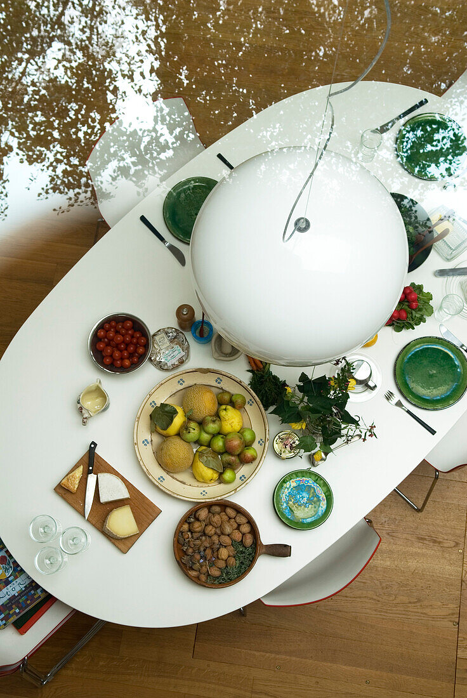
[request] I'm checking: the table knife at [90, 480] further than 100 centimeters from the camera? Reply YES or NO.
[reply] YES
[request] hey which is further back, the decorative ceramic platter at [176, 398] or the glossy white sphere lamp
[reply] the decorative ceramic platter
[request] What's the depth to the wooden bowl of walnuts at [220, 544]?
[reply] 223 centimeters
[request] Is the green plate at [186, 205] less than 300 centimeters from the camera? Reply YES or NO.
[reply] YES
